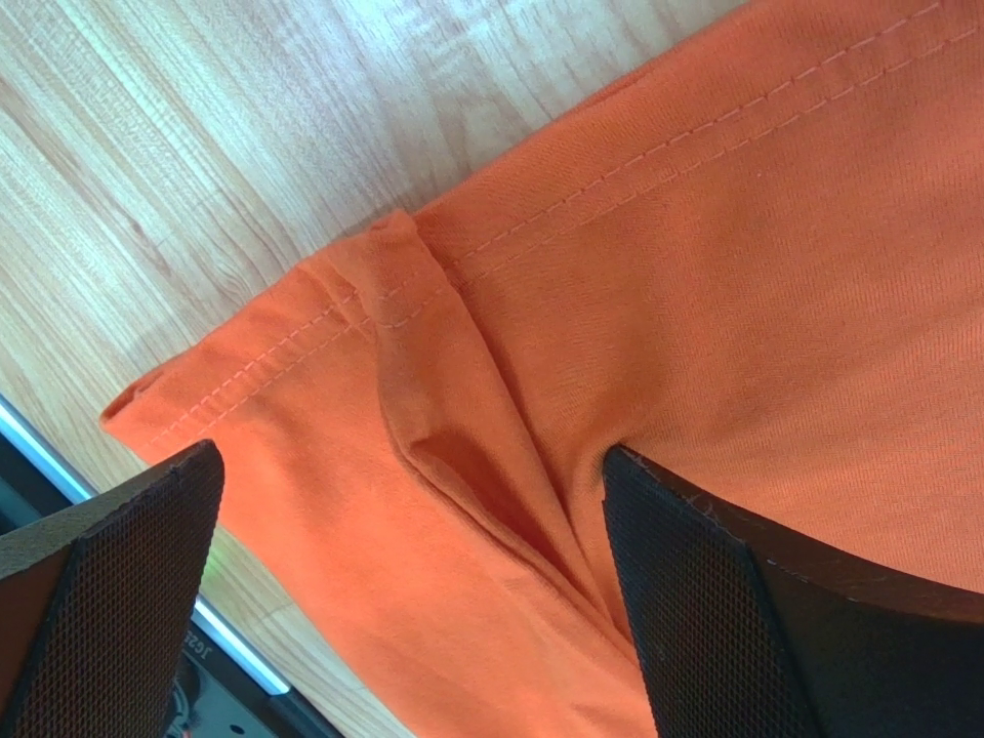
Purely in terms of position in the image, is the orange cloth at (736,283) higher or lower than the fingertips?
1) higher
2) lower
1) higher
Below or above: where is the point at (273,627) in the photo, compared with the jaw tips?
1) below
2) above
1) below
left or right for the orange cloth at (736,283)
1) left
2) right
2) right
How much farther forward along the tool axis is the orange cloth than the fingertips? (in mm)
11 millimetres
